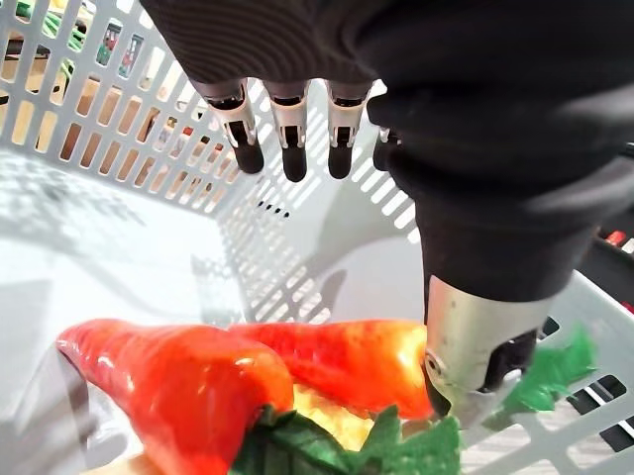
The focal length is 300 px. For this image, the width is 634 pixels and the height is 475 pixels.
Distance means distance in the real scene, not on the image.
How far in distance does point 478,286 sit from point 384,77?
5.0cm

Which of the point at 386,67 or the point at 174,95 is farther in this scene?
the point at 174,95

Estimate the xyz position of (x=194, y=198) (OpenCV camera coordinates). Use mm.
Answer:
(-139, -52, 319)

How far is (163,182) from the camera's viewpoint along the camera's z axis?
0.976ft

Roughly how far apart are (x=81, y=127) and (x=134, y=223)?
8.4 centimetres

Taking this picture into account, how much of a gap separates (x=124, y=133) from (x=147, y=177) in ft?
0.136

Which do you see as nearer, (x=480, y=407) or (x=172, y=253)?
(x=480, y=407)

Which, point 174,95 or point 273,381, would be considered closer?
point 273,381

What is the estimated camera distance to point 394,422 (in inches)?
2.67

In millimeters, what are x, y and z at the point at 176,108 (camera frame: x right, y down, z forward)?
(-126, -118, 255)

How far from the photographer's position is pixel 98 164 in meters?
0.263

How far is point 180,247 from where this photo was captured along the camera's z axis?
0.281m

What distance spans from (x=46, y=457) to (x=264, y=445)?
0.134 m

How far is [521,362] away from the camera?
77 mm

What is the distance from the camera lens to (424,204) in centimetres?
6.7

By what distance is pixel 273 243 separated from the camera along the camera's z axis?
0.269 meters

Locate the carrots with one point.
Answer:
(296, 361)

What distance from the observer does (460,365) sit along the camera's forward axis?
79mm
